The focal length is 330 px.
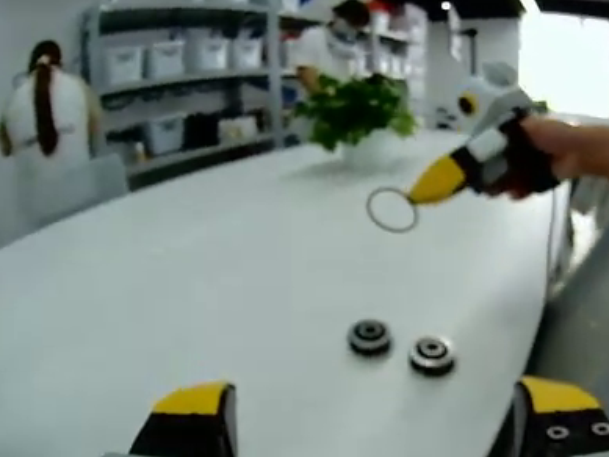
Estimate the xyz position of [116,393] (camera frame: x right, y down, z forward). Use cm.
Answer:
(-20.1, 16.3, 27.2)

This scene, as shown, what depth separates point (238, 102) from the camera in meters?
2.90

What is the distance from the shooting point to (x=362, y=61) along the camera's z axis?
11.166 ft

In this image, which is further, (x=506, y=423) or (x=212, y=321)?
(x=212, y=321)

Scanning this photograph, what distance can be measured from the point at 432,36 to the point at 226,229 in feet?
17.43

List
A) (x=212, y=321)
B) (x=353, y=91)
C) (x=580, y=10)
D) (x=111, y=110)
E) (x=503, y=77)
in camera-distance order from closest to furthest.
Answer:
(x=503, y=77)
(x=212, y=321)
(x=353, y=91)
(x=111, y=110)
(x=580, y=10)

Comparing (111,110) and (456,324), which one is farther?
(111,110)

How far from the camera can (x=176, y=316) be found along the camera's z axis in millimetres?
393

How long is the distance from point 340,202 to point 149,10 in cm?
205.5

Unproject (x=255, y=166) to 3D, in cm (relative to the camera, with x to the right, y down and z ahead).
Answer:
(-18.0, -22.3, 119.4)

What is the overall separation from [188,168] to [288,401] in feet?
8.90

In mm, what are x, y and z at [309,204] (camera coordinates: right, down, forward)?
(10, -53, 737)

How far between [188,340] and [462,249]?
16.03 inches

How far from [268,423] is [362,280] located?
236 millimetres

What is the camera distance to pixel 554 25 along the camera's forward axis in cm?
319.8

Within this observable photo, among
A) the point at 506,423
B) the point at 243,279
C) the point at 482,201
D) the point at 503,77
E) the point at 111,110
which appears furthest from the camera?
the point at 111,110

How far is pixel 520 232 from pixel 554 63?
498.4 centimetres

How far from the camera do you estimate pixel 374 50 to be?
3280 millimetres

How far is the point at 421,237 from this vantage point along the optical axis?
528 millimetres

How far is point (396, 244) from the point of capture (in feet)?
1.67

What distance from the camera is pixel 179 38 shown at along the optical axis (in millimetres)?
2286

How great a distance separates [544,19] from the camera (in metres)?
3.28

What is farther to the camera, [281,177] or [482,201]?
[281,177]
